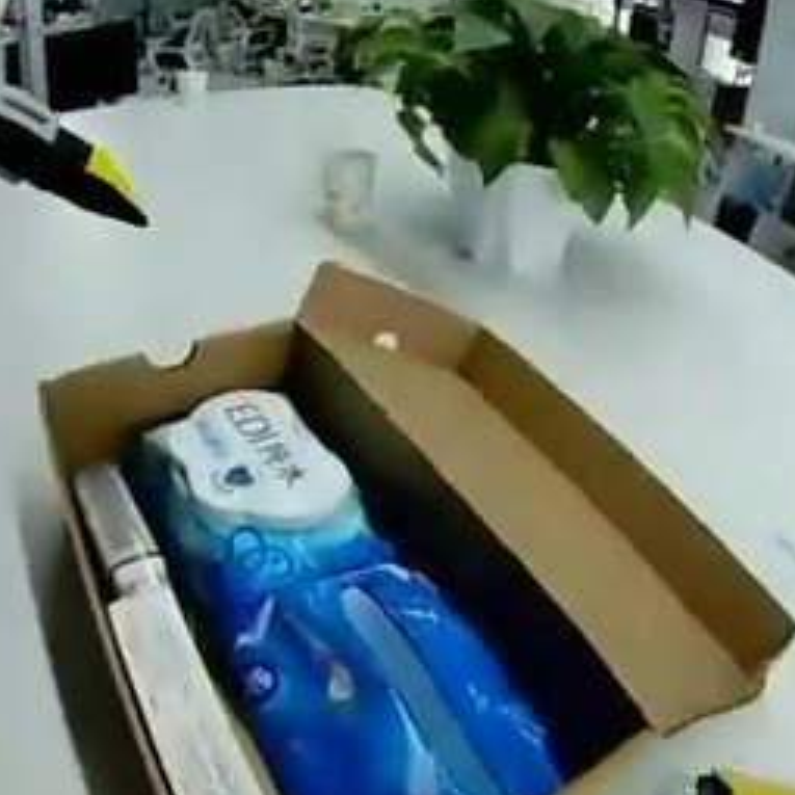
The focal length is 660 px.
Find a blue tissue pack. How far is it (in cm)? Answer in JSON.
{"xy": [397, 740], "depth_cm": 21.9}
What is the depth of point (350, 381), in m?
0.339
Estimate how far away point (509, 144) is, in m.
0.488
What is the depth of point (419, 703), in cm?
23.2
